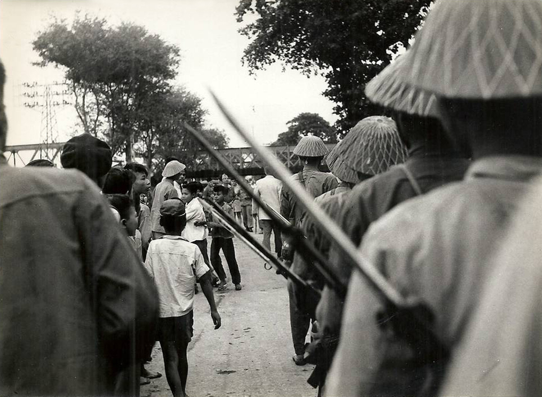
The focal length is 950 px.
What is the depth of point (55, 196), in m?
3.608
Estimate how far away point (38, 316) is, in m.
3.584
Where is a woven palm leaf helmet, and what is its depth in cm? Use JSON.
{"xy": [368, 149], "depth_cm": 398.1}
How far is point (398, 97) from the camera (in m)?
3.646
